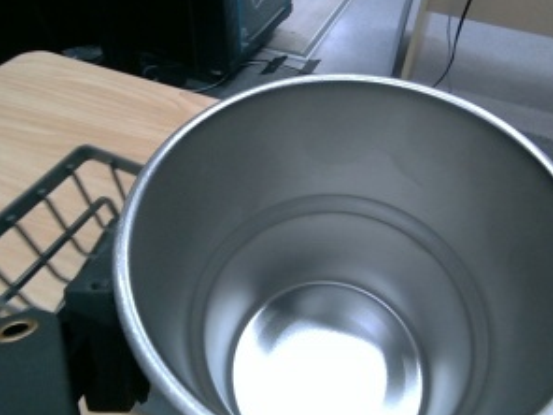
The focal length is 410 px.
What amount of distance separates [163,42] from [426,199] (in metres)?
1.557

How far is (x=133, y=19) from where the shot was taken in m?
1.428

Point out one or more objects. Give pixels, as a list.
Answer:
- wire basket (49, 227)
- steel cup (357, 264)

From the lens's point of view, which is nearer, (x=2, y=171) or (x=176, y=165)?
(x=176, y=165)

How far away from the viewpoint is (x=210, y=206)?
8.1cm

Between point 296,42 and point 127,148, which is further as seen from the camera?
point 296,42

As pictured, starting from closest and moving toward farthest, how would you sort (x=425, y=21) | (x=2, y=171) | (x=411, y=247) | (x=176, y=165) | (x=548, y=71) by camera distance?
(x=176, y=165), (x=411, y=247), (x=2, y=171), (x=425, y=21), (x=548, y=71)

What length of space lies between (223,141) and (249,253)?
3.0 centimetres

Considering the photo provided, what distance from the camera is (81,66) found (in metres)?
0.474

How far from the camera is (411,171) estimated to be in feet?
0.269

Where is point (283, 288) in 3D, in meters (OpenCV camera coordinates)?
(0.002, 0.022, 0.111)

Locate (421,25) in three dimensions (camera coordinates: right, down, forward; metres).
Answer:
(0.523, -0.657, 1.426)

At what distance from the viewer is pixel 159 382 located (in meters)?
0.047

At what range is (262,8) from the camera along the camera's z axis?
1.673 meters

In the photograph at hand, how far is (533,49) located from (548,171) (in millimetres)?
2313

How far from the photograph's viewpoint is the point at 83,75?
460 millimetres

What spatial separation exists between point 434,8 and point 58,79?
132.4 cm

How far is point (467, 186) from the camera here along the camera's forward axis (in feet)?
0.246
